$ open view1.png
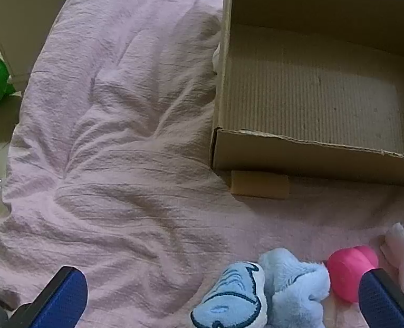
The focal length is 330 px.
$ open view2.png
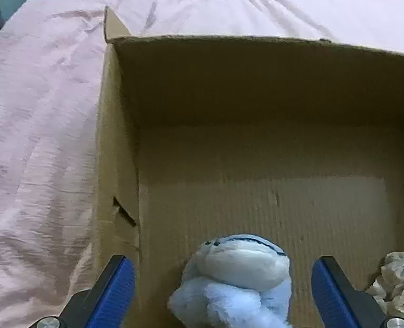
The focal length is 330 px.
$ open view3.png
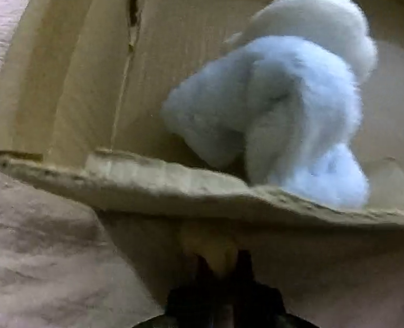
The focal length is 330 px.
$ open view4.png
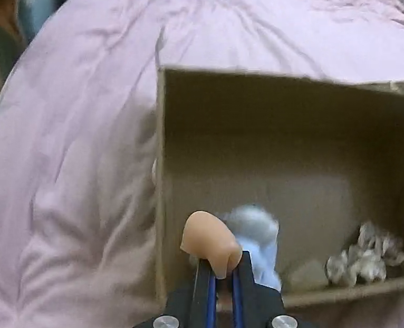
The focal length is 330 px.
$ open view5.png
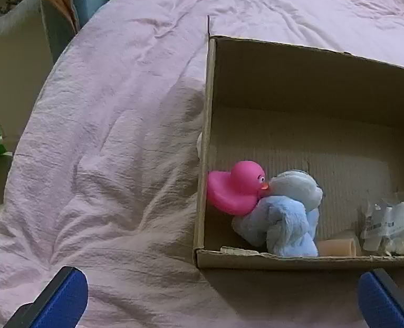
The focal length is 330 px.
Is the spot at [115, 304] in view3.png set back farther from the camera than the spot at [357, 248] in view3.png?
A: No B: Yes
A
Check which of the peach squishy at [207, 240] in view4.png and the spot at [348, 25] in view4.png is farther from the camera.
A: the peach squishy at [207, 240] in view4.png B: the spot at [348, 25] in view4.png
B
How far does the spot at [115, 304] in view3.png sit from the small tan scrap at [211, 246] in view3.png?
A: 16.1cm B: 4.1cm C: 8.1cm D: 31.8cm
B
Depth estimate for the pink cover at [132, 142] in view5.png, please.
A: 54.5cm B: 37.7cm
B
